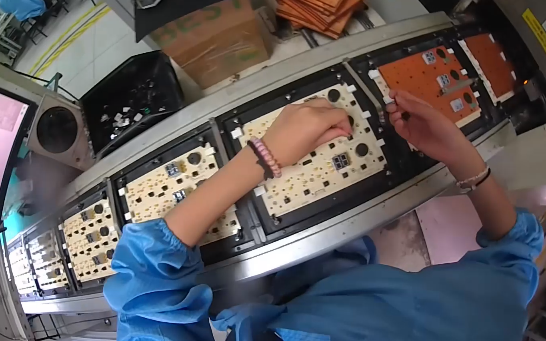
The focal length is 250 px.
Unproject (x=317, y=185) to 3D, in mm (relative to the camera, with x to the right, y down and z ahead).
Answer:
(72, 24, 391)

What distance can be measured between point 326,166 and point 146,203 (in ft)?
1.119

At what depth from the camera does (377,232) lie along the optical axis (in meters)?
1.046

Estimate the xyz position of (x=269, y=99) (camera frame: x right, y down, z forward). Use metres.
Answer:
(-0.005, -0.122, 0.411)

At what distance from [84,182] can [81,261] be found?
0.202 meters

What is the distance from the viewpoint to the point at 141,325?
0.687ft

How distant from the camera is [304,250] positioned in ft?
1.233

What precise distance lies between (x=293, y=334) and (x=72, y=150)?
601 mm

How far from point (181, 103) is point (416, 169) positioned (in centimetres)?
44.6

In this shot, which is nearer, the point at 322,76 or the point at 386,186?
the point at 386,186

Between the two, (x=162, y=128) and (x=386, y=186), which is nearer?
(x=386, y=186)

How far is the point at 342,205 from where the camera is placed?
0.378 meters

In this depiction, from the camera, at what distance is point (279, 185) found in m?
0.398

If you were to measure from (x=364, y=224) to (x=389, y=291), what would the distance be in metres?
0.125

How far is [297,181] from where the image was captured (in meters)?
0.397

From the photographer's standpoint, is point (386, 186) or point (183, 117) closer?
point (386, 186)

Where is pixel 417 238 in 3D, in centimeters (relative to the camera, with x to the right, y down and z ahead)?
(71.0, 32.9, 101.2)

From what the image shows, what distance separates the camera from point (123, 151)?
0.442 metres

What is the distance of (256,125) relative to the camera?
1.367 feet

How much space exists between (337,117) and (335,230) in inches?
6.89

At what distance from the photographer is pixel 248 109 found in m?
0.416
